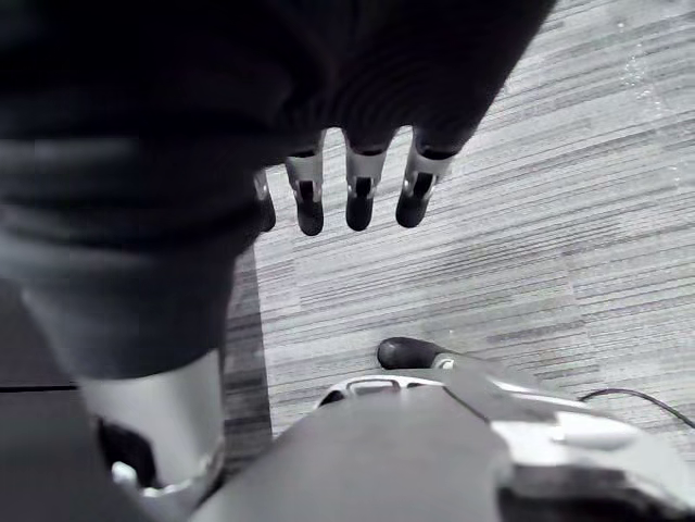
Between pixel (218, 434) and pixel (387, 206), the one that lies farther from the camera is pixel (387, 206).
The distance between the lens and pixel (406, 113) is 0.072 meters.
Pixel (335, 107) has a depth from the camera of 0.062 meters.
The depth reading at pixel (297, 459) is 0.084 meters.
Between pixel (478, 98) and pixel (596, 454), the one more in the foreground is pixel (478, 98).
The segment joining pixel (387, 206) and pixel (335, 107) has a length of 0.582 meters.
